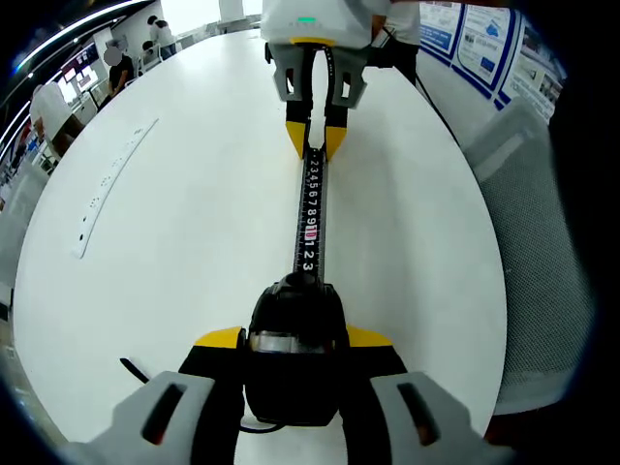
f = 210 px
The blade is how far from the camera (millimetres)? -> 179
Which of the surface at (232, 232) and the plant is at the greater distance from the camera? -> Not visible.
Find a black tape measure case. Give the pixel, then the depth in millimetres. -> (294, 333), 76 millimetres
